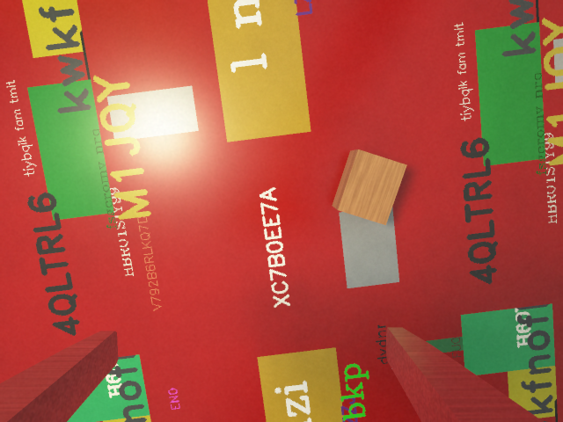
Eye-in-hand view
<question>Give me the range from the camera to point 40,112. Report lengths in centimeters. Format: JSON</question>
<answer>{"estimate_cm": 22.7}</answer>
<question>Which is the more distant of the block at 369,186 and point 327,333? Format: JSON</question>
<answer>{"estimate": "point 327,333"}</answer>
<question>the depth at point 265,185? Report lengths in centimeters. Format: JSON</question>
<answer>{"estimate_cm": 23.3}</answer>
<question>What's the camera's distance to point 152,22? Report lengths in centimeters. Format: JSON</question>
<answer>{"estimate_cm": 22.2}</answer>
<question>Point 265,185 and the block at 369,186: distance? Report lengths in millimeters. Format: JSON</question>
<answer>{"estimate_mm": 61}</answer>
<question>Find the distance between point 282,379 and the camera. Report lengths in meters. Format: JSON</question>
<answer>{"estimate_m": 0.247}</answer>
